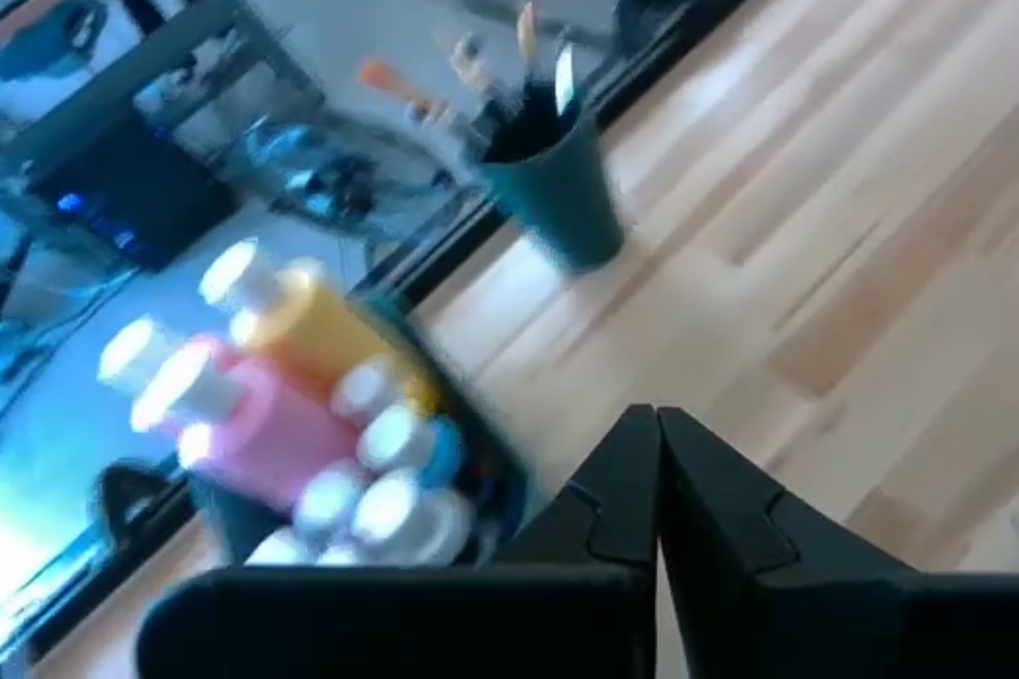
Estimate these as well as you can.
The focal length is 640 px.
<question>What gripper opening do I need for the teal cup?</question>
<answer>Approximately 6.6 centimetres.</answer>
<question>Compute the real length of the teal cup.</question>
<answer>Best guess, 10.0 centimetres.</answer>
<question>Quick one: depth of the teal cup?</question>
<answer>It's roughly 34.6 centimetres from the lens.</answer>
